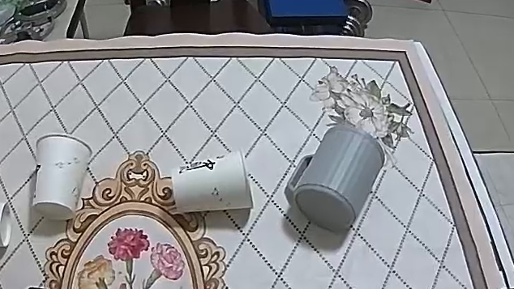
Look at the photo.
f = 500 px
Operator: After rotating the image a quarter turn to the left, would the white paper cup at 203,185 sit below or above the grey mug at 328,185?
Robot: below
Operator: From the camera's view, the grey mug at 328,185 is on which side of the white paper cup at 203,185: right or left?
Robot: right
